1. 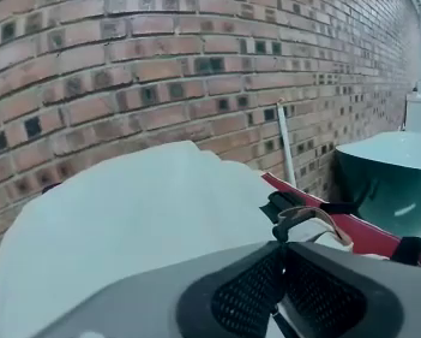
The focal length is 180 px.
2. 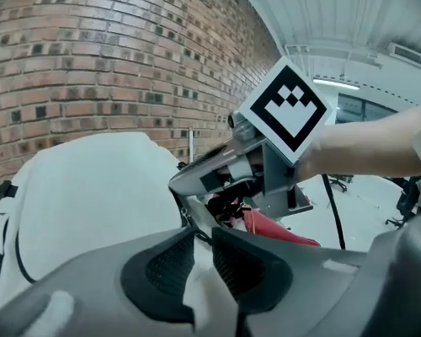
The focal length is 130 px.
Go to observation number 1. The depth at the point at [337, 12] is 575 millimetres.
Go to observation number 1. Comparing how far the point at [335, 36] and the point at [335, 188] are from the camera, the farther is the point at [335, 188].
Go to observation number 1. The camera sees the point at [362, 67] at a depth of 760 millimetres.
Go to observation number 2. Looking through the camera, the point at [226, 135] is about 1096 millimetres away.
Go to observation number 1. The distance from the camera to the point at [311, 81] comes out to 640 millimetres.
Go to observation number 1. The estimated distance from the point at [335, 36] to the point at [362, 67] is 377 millimetres.
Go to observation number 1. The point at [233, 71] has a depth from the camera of 523 millimetres.
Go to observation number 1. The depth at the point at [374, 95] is 899 millimetres.
